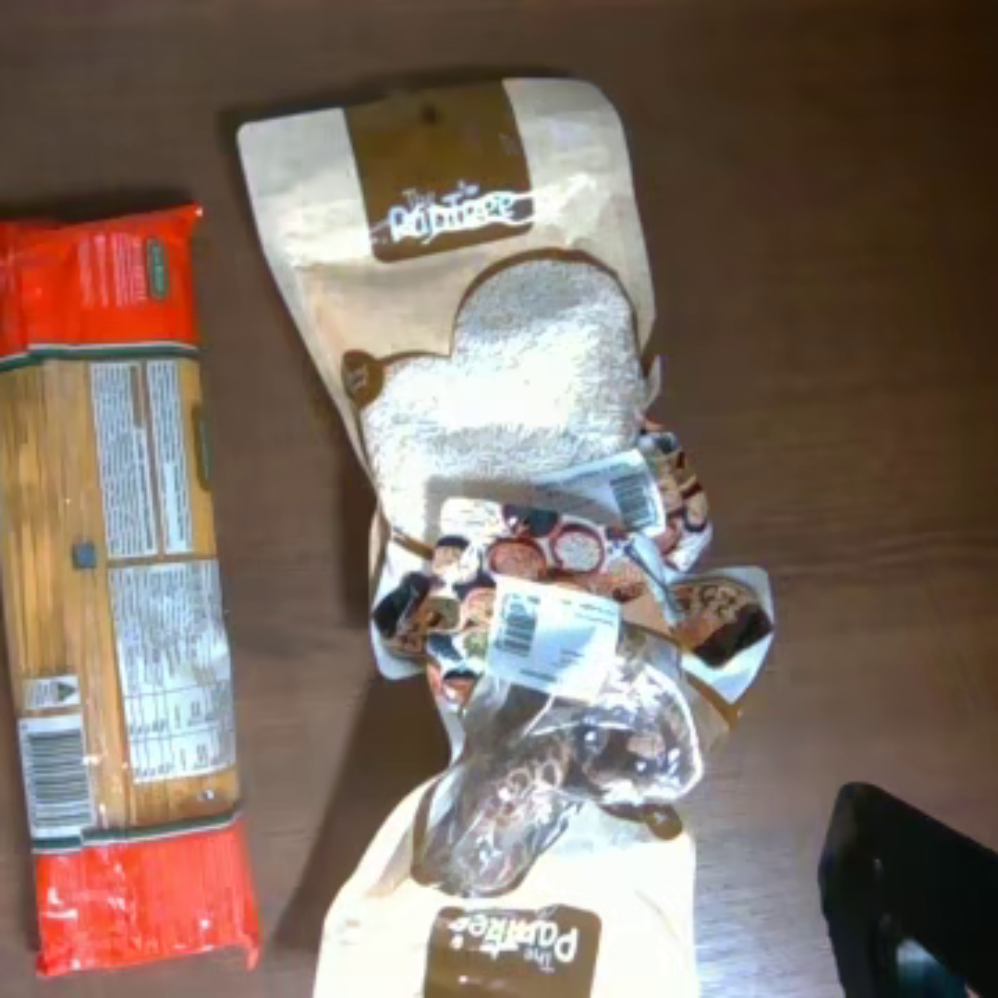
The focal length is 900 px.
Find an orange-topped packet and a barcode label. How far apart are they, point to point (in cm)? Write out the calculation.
Orange-topped packet: pixel (79, 289), depth ≈ 34.0 cm
Barcode label: pixel (54, 772), depth ≈ 33.0 cm
Difference across the image ≈ 18.0 cm
Depth difference = 34.0 − 33.0 = 1.0 cm
Distance = √(difference across the image² + depth difference²) = √(18.0² + 1.0²) = 18.0 cm
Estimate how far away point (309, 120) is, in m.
0.37
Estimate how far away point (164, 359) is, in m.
0.35
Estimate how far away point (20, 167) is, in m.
0.37
